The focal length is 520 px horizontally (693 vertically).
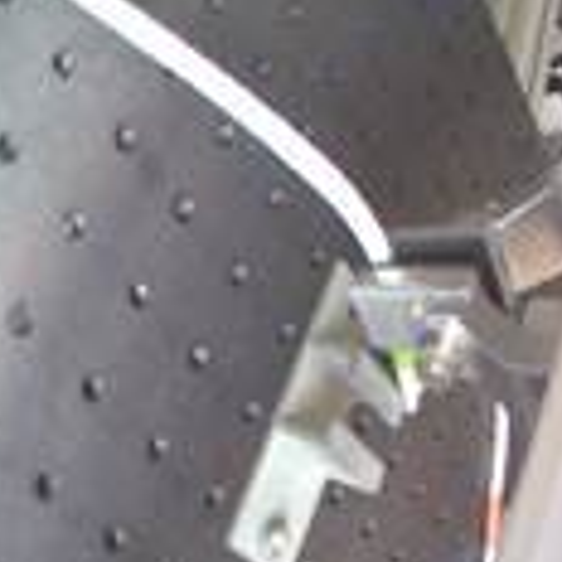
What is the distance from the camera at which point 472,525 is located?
0.26 m

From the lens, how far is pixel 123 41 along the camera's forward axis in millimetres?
143

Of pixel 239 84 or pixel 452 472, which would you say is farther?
pixel 452 472

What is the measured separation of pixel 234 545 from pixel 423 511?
0.354 feet

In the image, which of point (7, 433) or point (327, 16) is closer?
point (7, 433)

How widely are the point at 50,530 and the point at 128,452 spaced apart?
2.8 cm

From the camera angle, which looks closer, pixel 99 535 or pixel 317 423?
pixel 99 535

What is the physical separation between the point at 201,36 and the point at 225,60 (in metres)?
0.01

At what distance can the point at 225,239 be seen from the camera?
0.537ft

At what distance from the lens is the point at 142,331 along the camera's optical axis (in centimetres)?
14.6

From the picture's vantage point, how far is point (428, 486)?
0.755ft

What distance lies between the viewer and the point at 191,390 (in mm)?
155

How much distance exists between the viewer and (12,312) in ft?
0.41

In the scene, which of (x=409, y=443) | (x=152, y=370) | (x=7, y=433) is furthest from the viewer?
(x=409, y=443)

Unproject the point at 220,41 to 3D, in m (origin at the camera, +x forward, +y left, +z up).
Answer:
(0.164, 0.020, 0.060)

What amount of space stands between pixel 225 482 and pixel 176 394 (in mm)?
29

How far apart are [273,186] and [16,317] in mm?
90

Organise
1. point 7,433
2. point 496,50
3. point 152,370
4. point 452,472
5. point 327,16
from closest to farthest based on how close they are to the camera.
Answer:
point 7,433
point 152,370
point 327,16
point 452,472
point 496,50

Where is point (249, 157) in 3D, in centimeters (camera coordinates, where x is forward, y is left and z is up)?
(17.0, 1.0, 3.1)

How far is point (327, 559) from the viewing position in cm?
19.0

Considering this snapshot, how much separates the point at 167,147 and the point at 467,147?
16.8 cm

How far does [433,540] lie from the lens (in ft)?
0.77

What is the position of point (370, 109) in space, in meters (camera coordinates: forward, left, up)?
(0.207, -0.037, 0.053)
